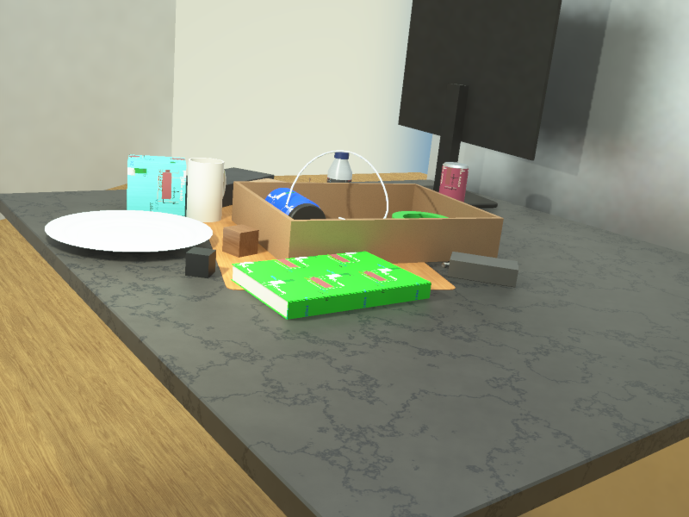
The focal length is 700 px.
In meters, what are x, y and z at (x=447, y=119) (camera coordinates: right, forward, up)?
(0.252, 1.726, 0.341)

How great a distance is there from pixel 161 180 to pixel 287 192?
0.247 meters

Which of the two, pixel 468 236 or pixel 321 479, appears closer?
pixel 321 479

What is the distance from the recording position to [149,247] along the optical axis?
1103 mm

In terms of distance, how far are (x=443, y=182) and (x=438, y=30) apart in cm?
57.0

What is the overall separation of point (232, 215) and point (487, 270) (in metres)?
0.499

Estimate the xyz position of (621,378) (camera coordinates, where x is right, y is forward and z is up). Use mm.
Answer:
(318, 809, -138)

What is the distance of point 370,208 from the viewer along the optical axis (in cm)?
145.5

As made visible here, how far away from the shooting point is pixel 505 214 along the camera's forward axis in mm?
1662

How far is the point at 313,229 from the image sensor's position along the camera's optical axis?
108.4 cm

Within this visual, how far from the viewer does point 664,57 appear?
1.453 metres

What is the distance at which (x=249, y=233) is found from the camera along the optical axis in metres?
1.117

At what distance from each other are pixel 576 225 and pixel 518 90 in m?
0.340

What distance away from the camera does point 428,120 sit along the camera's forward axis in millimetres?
1853

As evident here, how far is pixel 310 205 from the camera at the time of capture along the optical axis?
118.5 cm

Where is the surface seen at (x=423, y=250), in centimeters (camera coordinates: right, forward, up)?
(13.2, 118.4, 1.4)

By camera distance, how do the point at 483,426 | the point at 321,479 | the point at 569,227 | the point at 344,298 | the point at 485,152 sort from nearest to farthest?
the point at 321,479 → the point at 483,426 → the point at 344,298 → the point at 569,227 → the point at 485,152

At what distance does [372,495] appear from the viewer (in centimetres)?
54.8

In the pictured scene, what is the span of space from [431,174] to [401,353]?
1284 millimetres

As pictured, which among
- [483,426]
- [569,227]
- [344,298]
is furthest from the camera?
[569,227]

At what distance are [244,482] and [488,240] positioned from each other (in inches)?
42.39

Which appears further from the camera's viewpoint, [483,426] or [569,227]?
[569,227]
